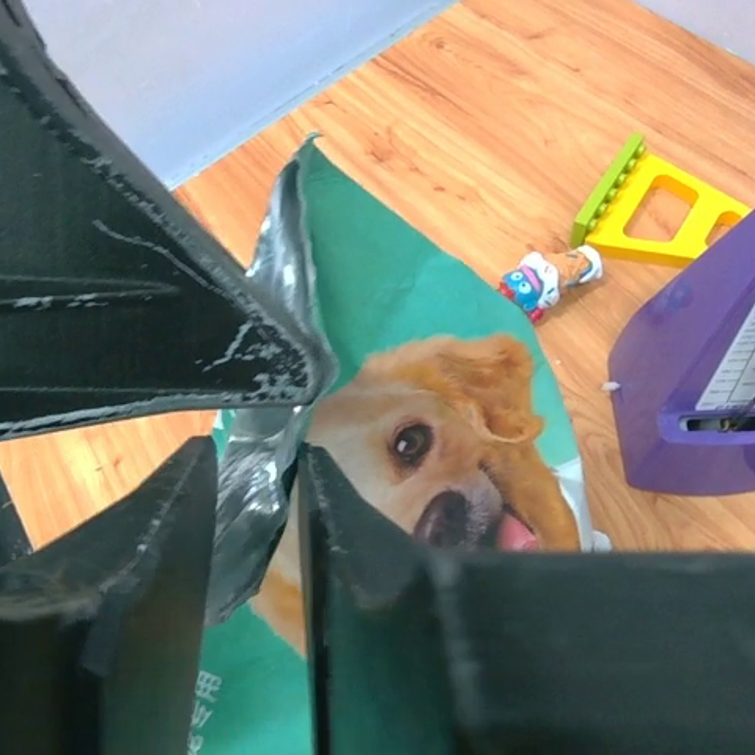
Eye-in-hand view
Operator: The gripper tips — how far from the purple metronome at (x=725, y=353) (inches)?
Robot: It measures 11.6 in.
